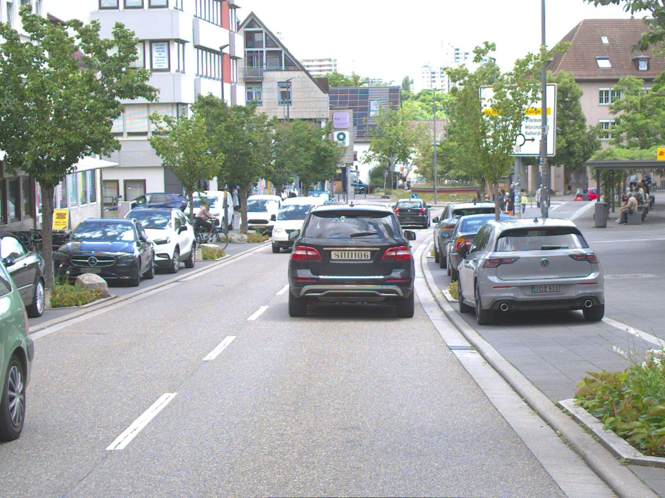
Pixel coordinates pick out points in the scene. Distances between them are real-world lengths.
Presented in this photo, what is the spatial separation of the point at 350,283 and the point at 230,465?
465 inches

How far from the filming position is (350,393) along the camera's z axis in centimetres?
1241

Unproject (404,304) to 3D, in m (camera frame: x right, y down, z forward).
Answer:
(1.09, 0.83, 21.43)

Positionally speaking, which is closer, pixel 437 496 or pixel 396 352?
pixel 437 496

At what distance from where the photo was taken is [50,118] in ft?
85.1

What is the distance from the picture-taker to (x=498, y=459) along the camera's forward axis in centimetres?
905

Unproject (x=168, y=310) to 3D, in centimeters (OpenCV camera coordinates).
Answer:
(-273, 102, 2378)

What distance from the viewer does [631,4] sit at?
10.2 m

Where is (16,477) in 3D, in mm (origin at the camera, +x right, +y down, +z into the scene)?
(-1864, 1339, 8428)

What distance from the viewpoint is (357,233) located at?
68.0 ft

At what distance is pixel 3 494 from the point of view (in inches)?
314

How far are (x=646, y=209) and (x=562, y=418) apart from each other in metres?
49.3

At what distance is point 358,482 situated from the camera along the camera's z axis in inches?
326

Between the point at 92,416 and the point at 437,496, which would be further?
the point at 92,416

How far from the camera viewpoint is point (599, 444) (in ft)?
31.2

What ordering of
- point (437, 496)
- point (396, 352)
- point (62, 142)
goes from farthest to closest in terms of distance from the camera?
point (62, 142) → point (396, 352) → point (437, 496)

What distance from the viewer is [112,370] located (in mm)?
14698

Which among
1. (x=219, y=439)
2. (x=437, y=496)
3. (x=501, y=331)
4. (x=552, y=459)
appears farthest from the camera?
(x=501, y=331)

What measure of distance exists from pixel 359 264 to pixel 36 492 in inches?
508

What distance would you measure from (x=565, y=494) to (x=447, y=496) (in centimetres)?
67

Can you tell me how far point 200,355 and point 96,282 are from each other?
34.2 ft

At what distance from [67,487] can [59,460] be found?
1050mm

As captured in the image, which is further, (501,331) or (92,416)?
(501,331)
